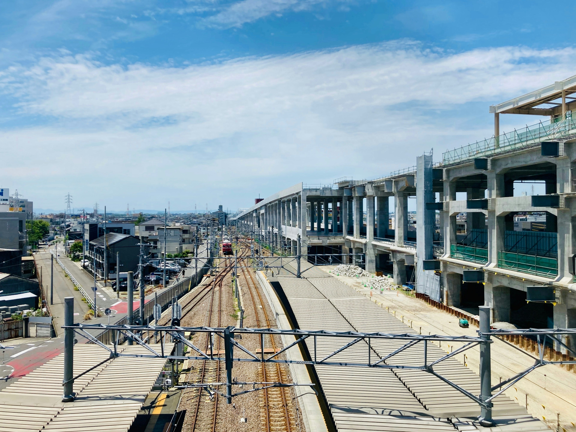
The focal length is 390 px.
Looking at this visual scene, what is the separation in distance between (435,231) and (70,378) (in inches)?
1810

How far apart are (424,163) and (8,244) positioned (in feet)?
195

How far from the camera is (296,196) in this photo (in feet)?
190

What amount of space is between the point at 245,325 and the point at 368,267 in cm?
2294

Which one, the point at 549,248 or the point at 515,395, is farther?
the point at 549,248

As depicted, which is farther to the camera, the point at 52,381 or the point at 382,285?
the point at 382,285

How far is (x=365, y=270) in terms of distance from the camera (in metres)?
48.0

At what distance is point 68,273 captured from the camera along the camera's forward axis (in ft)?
182

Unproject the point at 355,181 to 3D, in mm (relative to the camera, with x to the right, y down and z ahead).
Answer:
(8954, -4561, 51375)

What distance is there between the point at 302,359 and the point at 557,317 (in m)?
13.6

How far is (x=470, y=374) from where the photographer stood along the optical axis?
43.4 feet

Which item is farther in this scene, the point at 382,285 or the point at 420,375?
the point at 382,285

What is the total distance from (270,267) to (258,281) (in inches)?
475

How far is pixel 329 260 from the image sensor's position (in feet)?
162

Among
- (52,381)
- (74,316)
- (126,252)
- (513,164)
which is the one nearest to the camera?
(52,381)

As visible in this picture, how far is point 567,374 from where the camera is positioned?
18125 millimetres

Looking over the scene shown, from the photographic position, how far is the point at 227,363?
37.3 ft

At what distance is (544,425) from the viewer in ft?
33.2

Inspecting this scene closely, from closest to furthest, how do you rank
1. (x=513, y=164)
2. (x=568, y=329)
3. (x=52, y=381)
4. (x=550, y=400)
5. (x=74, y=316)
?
(x=568, y=329) < (x=52, y=381) < (x=550, y=400) < (x=513, y=164) < (x=74, y=316)

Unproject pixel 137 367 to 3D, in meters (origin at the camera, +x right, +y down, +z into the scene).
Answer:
(-5.52, 5.56, 14.27)

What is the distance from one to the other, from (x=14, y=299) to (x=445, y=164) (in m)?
37.2

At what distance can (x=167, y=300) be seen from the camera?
34.8 m

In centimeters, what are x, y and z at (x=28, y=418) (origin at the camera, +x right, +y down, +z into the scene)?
(-702, 548, 1055)
